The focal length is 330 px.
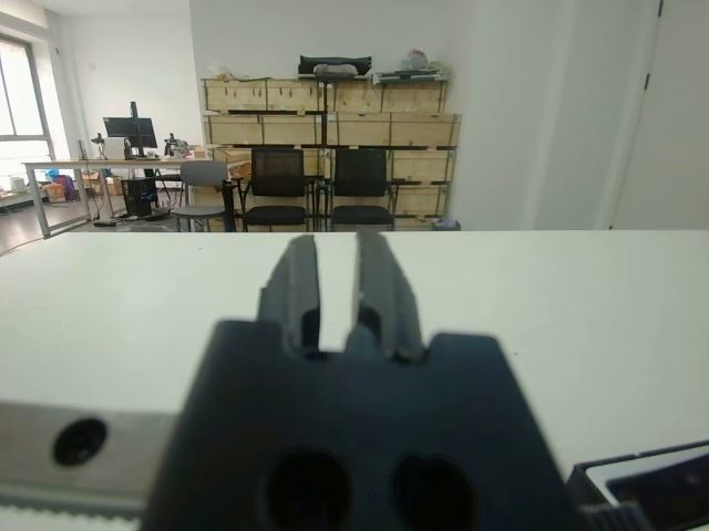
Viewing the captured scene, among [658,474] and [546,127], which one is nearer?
[658,474]

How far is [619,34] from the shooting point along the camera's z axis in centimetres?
217.8

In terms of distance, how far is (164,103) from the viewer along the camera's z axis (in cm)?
359.8

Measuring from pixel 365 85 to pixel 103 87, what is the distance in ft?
9.993

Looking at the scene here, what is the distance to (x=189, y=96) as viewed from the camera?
140.87 inches

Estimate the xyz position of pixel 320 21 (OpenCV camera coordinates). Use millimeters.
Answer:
(-112, -1931, 2556)

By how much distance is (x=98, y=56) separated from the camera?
3.510 metres

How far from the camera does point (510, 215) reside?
263.0 cm

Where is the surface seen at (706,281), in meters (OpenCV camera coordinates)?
(0.506, 0.020, 0.427)

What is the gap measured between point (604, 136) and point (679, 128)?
476mm

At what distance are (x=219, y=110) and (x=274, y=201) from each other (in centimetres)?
80.8

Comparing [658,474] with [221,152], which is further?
[221,152]

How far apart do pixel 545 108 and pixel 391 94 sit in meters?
1.133

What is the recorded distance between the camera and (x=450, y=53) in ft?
8.321

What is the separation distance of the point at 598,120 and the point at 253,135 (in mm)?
2562

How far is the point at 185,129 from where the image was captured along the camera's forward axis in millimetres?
3671

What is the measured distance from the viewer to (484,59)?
2343 mm

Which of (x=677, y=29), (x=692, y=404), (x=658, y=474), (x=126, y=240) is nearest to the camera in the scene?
(x=658, y=474)

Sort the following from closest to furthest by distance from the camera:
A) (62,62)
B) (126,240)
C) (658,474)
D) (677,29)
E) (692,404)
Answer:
(658,474) → (692,404) → (126,240) → (677,29) → (62,62)

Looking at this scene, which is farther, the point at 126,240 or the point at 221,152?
the point at 221,152

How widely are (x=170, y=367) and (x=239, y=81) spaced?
2.710m

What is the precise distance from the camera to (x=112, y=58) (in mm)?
3505

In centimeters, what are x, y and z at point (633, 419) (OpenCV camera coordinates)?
(19.6, 10.1, 21.0)
